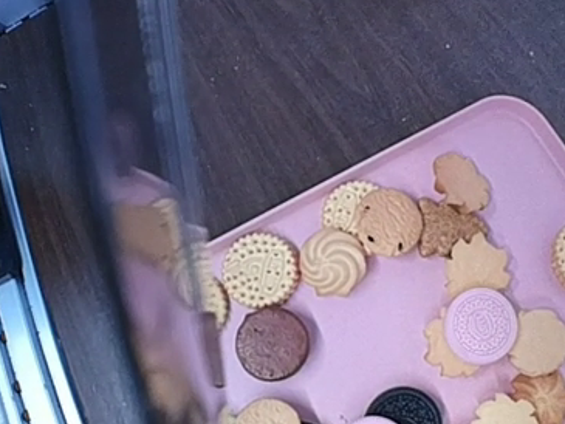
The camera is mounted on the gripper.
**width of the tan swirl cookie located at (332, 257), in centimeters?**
3.9 cm

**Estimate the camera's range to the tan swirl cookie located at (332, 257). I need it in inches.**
12.0 in

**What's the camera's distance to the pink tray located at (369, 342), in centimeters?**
30.3 cm

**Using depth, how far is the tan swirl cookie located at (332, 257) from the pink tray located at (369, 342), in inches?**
2.2 in

